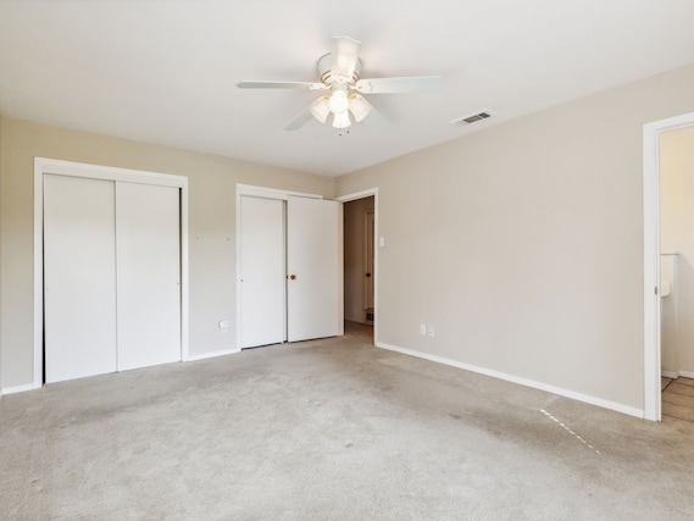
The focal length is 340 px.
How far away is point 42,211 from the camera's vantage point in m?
3.25

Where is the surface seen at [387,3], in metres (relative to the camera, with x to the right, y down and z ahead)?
(0.21, -1.33, 1.78)

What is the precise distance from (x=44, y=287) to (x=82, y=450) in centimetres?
197

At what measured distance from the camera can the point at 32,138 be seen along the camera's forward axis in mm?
3189

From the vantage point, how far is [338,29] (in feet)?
6.45

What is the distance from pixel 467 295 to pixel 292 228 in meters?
2.55

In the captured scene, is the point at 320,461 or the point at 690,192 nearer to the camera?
the point at 320,461

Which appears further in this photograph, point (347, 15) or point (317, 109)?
point (317, 109)

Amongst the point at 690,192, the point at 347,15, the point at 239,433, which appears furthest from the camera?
the point at 690,192

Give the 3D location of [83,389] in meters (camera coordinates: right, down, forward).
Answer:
(-2.40, 1.18, 3.09)

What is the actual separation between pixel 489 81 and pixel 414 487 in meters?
2.69

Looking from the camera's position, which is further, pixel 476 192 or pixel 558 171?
pixel 476 192

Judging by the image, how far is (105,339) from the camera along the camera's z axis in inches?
141

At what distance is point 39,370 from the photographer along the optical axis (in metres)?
3.17

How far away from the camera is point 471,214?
3612mm

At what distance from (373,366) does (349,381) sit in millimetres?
544

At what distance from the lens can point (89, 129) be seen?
339cm

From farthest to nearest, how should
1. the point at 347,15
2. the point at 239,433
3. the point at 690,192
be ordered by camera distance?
the point at 690,192 → the point at 239,433 → the point at 347,15

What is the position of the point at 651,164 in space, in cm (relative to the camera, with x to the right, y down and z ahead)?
(218, -69, 250)

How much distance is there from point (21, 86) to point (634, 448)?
488cm

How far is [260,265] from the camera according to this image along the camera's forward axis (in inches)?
184

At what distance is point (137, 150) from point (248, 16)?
8.40 ft

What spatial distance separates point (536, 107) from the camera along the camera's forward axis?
3.00 meters
